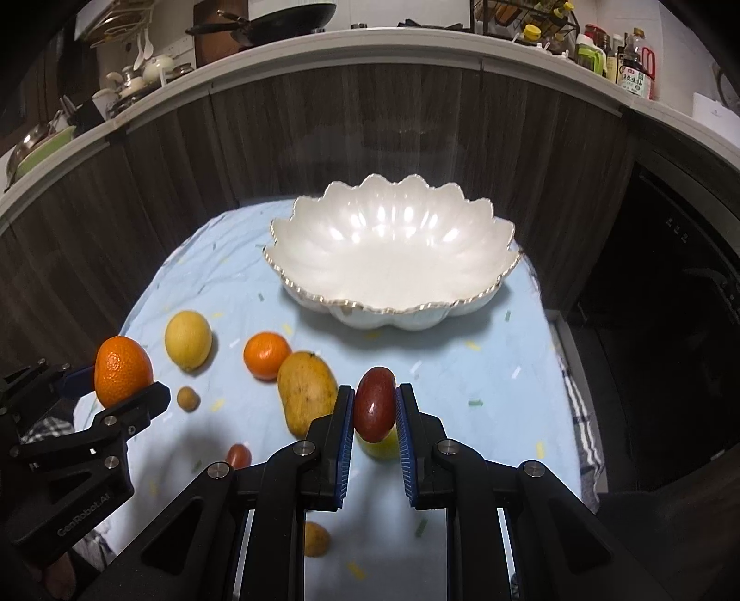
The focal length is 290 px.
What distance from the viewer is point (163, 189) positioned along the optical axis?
0.607 m

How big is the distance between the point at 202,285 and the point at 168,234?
63.3cm

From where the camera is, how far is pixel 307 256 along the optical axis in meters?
0.345

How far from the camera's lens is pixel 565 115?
38.4 cm

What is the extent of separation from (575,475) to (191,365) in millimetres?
362

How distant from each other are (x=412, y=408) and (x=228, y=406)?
20.5cm

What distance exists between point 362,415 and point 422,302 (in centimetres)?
21.1

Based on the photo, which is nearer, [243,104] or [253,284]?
[253,284]

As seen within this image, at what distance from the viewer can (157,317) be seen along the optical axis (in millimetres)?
303

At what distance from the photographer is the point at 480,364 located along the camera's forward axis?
9.76 inches

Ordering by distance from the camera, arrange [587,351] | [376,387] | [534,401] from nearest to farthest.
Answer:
[376,387] → [534,401] → [587,351]

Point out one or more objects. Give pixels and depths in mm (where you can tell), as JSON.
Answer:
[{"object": "pale counter ledge", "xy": [370, 46]}, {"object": "pale blue cloth", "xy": [508, 352], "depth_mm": 253}, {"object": "black frying pan", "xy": [277, 22]}, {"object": "dark red fruit", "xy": [374, 402], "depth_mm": 107}]

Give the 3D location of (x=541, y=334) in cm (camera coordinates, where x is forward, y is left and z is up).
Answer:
(26.0, -17.4, -1.7)

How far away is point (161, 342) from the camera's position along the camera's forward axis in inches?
10.91

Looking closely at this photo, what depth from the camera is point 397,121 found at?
0.478 m

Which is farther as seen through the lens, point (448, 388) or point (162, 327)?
point (162, 327)

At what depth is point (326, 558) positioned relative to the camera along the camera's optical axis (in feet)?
0.473

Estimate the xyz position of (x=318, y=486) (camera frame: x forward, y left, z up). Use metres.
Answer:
(0.061, 0.014, -0.042)
